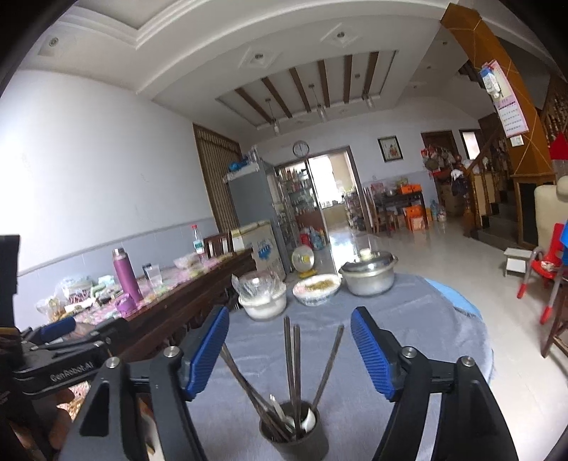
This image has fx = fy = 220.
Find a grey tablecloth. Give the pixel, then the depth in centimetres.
(408,319), 50 centimeters
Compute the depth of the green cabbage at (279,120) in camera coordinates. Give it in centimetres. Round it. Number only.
no green cabbage in view
